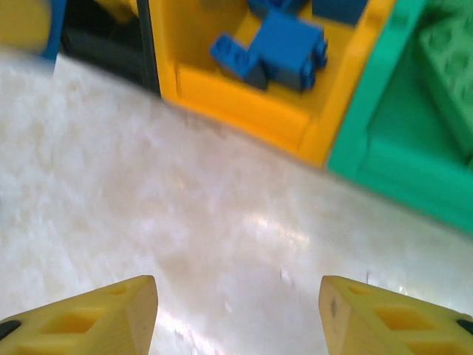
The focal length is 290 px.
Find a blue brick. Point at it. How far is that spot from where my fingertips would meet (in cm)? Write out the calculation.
Where the fingertips would meet: pixel (238, 290), depth: about 9.3 cm
Blue brick: pixel (290, 46), depth: about 17.8 cm
Forward = object depth - fingertip depth = 17.8 - 9.3 = 8.5 cm
Right of the fingertips: about 3.2 cm
Down from the fingertips: about -11.8 cm
Total distance = sqrt(forward^2 + right^2 + down^2) = sqrt(8.5^2 + 3.2^2 + (-11.8)^2) = 14.9 cm
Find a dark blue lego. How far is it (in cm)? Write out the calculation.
Position in the image: (244, 63)
Edge pixels: (214, 43), (267, 78)
Apparent size = sqrt((267 - 214)^2 + (78 - 43)^2) = 64 px
Physical size: about 4.1 cm
Depth = focal length * physical size / apparent size = 290 * 4.1 / 64 = 18.6 cm
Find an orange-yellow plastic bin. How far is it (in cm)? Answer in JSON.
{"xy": [298, 122], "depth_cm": 15.8}
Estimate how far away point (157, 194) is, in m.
0.23
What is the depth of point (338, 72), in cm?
13.0
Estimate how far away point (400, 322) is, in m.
0.07
